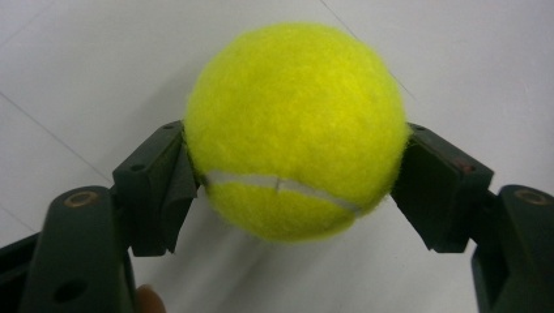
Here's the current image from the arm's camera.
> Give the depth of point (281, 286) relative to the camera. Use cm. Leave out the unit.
12.6
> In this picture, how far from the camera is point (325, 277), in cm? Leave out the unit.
13.0
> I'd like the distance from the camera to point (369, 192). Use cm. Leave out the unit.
6.9
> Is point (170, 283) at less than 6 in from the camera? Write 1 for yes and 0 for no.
1
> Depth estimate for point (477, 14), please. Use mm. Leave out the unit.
150
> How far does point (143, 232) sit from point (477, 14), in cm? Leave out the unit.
18.7
